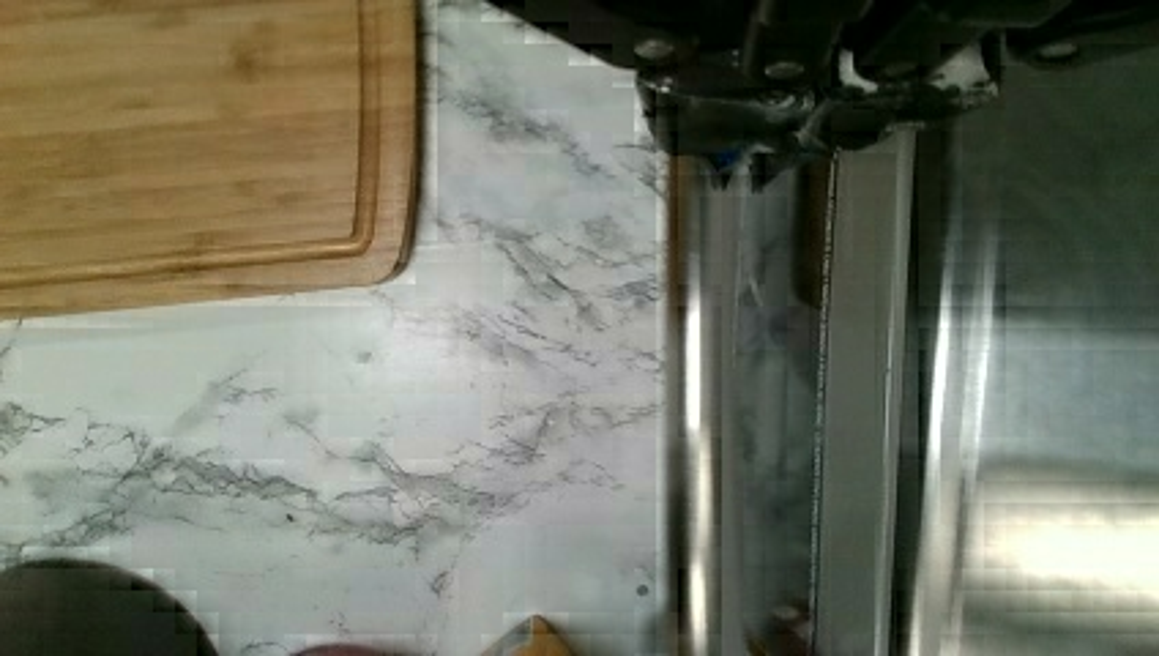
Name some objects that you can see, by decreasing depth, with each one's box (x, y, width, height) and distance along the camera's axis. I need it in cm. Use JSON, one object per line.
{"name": "wooden cutting board", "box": [0, 0, 418, 317], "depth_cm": 39.5}
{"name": "black round object", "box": [0, 560, 216, 96], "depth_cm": 38.8}

